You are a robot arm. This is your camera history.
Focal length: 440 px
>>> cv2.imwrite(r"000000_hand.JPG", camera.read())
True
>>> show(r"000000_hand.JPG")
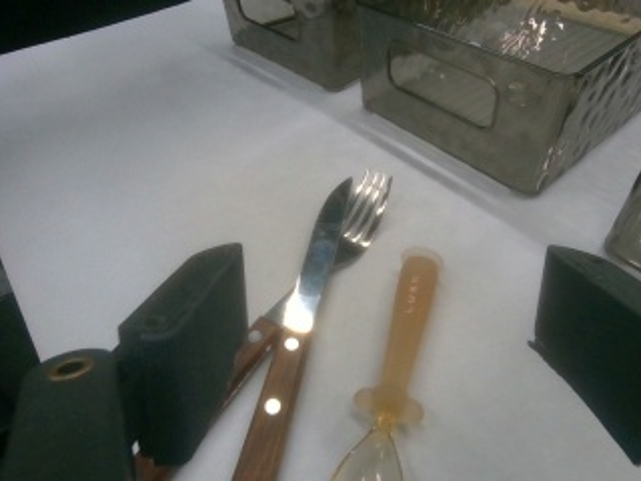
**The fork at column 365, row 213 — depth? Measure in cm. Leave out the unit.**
24.6

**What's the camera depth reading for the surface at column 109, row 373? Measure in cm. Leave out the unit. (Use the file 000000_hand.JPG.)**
6.3

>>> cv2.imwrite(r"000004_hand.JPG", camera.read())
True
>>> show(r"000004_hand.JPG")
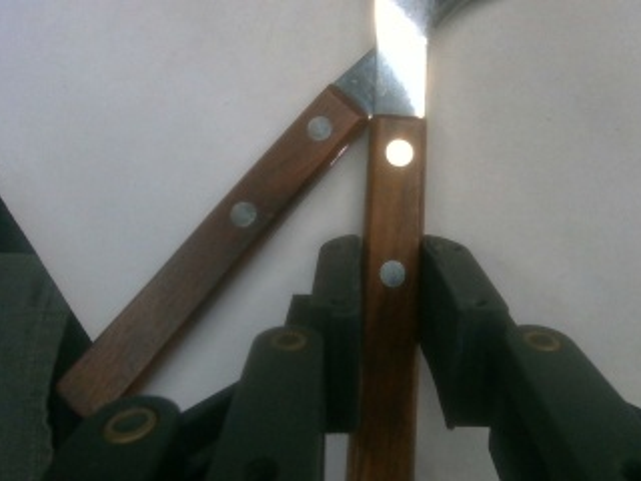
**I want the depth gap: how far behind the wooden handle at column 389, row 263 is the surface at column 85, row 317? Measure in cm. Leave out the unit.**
3.1

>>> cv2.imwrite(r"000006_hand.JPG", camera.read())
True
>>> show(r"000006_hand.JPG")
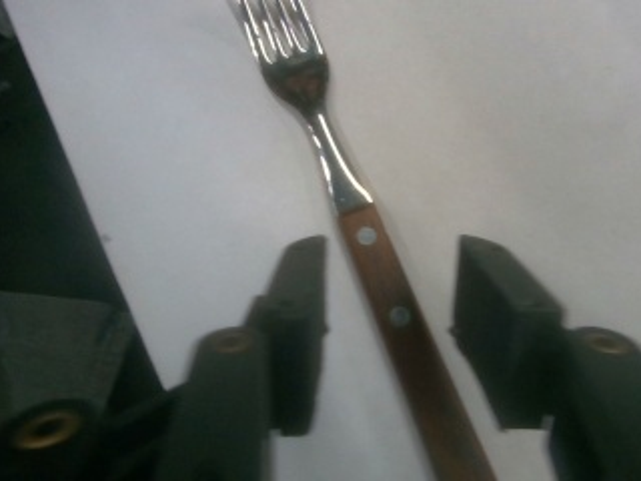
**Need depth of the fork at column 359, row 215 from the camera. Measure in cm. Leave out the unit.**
14.6

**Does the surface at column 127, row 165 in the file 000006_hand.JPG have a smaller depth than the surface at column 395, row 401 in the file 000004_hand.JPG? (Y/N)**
N

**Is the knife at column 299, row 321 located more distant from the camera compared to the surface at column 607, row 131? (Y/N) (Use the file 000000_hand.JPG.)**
N

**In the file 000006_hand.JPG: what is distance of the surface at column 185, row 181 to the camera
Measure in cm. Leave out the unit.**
16.0

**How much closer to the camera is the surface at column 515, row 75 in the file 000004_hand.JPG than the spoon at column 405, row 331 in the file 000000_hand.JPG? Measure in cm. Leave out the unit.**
7.5

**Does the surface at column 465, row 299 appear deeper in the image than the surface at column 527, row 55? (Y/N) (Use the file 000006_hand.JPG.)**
N

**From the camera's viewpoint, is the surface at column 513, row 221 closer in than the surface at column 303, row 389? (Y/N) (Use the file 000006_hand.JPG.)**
N

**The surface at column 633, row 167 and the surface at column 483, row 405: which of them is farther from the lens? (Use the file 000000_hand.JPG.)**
surface at column 633, row 167

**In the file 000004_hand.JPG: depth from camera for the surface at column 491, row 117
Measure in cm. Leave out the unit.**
10.9

